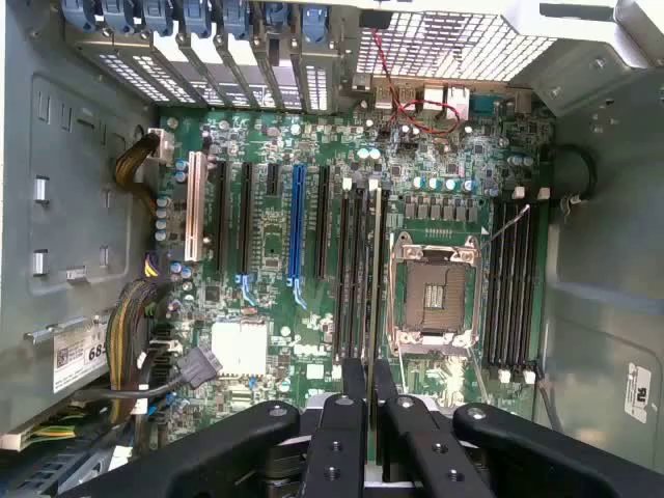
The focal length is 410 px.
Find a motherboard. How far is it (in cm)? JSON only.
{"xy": [322, 241], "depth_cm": 32.7}
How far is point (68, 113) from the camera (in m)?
0.228
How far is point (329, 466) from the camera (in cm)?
7.8
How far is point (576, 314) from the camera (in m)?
0.300
